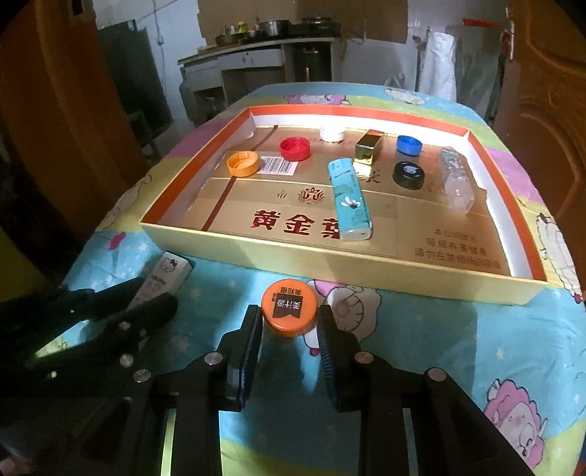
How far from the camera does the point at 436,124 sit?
239mm

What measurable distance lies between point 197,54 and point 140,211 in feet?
6.159

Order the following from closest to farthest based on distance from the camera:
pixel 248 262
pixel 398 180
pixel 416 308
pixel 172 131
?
pixel 416 308, pixel 248 262, pixel 398 180, pixel 172 131

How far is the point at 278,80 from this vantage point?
1.521 m

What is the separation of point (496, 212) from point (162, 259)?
0.290 m

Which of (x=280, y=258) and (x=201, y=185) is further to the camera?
(x=201, y=185)

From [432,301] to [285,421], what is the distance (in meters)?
0.109

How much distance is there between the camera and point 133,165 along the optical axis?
263 mm

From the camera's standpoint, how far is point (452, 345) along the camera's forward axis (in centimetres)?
10.8

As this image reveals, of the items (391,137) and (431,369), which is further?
(391,137)

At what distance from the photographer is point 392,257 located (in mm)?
153

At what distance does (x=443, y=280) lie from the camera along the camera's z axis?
4.51 inches

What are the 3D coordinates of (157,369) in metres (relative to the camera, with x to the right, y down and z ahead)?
(-0.085, 0.081, 0.117)

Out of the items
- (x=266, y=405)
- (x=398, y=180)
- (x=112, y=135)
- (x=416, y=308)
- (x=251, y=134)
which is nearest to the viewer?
(x=266, y=405)

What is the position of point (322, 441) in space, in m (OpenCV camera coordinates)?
(0.015, 0.099, 0.087)

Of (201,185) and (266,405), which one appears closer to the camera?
(266,405)

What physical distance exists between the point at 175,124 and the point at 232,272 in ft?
9.558

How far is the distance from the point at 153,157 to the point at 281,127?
1.546 metres

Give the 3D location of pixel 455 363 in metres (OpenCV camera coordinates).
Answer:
(0.093, 0.070, 0.101)

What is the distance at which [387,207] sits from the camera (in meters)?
0.182

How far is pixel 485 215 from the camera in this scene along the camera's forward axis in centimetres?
16.8

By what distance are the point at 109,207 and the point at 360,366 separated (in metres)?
0.317

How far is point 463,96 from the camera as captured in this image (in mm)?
1021
